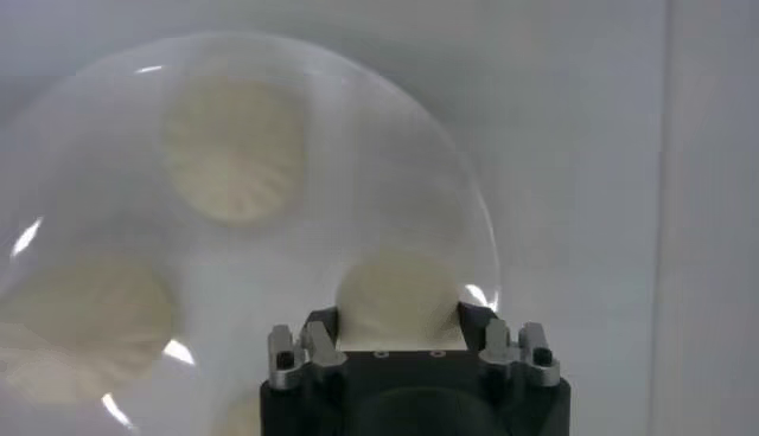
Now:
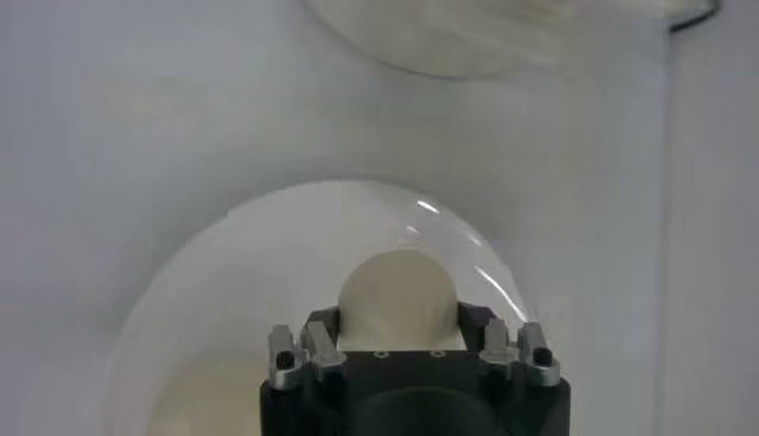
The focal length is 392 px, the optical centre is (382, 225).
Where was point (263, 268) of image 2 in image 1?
[137, 145]
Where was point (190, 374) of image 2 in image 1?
[54, 276]
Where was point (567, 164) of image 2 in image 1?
[536, 23]
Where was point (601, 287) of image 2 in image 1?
[583, 177]
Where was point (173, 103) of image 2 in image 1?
out of view
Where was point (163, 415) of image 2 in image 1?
[21, 324]
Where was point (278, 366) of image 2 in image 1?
on the gripper
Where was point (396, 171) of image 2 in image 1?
[310, 29]
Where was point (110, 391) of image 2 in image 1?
out of view
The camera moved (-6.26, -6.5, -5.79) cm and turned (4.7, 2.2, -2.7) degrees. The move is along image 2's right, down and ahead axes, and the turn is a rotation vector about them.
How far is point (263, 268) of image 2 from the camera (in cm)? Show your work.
Same point in image 1: (137, 145)
Lens distortion: small
Corrected for the turn = (137, 145) rotated by (-4.7, -2.2, 2.7) degrees = (123, 165)
Shift in x = 123 - 263 = -140 px
Pixels from centre = 123 - 382 = -259 px
Depth = (focal length * move right - pixels from centre * move ahead) / shift = (392 * (-6.26) - (-259) * (-5.79)) / (-140) = (-2453.92 - 1499.61) / (-140) = -3953.53 / (-140) = 28.2 cm
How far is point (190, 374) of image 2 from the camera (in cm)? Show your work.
Same point in image 1: (54, 276)
Lens distortion: small
Corrected for the turn = (54, 276) rotated by (-4.7, -2.2, 2.7) degrees = (20, 295)
Shift in x = 20 - 190 = -170 px
Pixels from centre = 20 - 382 = -362 px
Depth = (focal length * move right - pixels from centre * move ahead) / shift = (392 * (-6.26) - (-362) * (-5.79)) / (-170) = (-2453.92 - 2095.98) / (-170) = -4549.9 / (-170) = 26.8 cm
